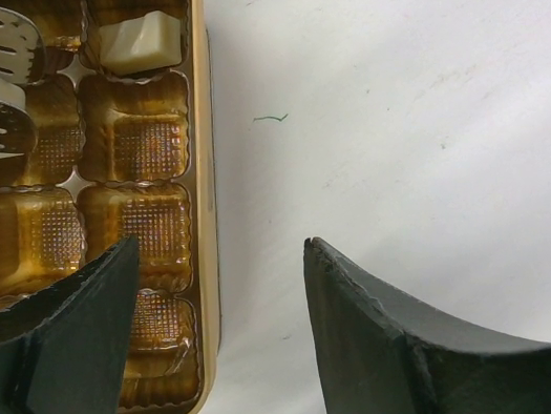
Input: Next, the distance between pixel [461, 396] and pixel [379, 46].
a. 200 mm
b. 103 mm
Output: a. 200 mm
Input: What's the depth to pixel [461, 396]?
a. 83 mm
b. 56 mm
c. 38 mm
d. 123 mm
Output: b. 56 mm
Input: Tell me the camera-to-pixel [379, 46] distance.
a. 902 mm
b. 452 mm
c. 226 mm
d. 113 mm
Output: c. 226 mm
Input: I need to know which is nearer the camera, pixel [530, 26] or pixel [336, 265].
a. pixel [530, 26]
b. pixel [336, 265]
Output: b. pixel [336, 265]
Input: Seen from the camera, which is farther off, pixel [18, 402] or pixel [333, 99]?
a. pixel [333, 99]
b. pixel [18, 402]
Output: a. pixel [333, 99]
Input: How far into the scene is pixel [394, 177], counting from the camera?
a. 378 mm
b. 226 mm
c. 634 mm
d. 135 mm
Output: b. 226 mm
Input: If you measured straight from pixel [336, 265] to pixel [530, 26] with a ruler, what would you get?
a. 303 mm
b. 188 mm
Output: b. 188 mm
